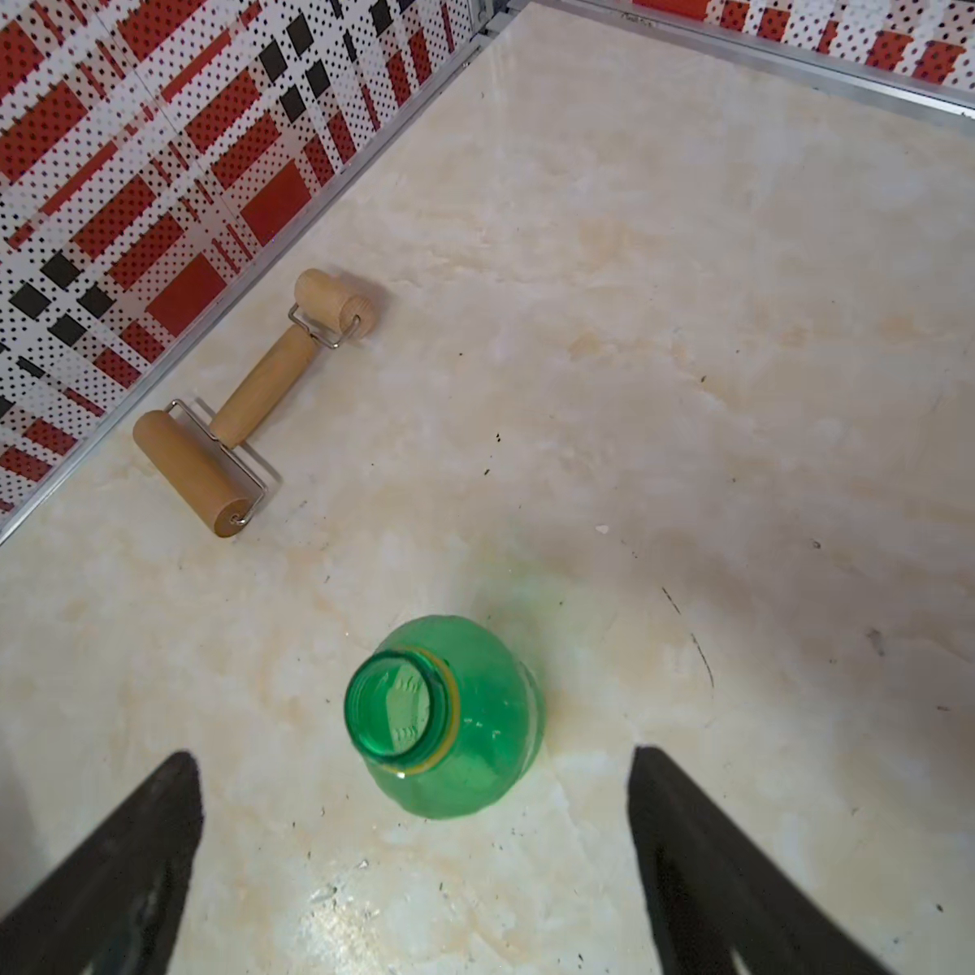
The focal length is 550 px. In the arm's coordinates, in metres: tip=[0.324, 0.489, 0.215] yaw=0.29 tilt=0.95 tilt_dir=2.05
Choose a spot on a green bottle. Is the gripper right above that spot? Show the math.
Green bottle: at (446, 712)
Going straight down, the gripper lands at: (498, 784)
Gap right in the picture ≈ -0.006 m
Gap up in the picture ≈ 0.016 m
Picture right, in the arm's axes = (cos(yaw), sin(yaw)) = (cos(0.29), sin(0.29)) = (0.958, 0.286)
Picture up, in the arm's axes = (-sin(yaw), cos(yaw)) = (-0.286, 0.958)
Move = gap right × picture right + gap up × picture up = -0.006 × (0.958, 0.286) + 0.016 × (-0.286, 0.958) = (-0.010, 0.014) m
Target = tip + move = (0.324, 0.489) + (-0.010, 0.014) = (0.314, 0.503) m
Distance to move = √((-0.010)² + 0.014²) = 0.017 m
Lined up (within 0.02 m)? 0.017 < 0.02, so yes
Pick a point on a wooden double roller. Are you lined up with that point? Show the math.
Wooden double roller: at (332, 306)
Going straight down, the gripper lands at: (498, 784)
Gap right in the picture ≈ -0.100 m
Gap up in the picture ≈ 0.262 m
Picture right, in the arm's axes = (cos(yaw), sin(yaw)) = (cos(0.29), sin(0.29)) = (0.958, 0.286)
Picture up, in the arm's axes = (-sin(yaw), cos(yaw)) = (-0.286, 0.958)
Move = gap right × picture right + gap up × picture up = -0.100 × (0.958, 0.286) + 0.262 × (-0.286, 0.958) = (-0.171, 0.222) m
Target = tip + move = (0.324, 0.489) + (-0.171, 0.222) = (0.153, 0.711) m
Distance to move = √((-0.171)² + 0.222²) = 0.280 m
Lined up (within 0.02 m)? 0.280 ≥ 0.02, so no
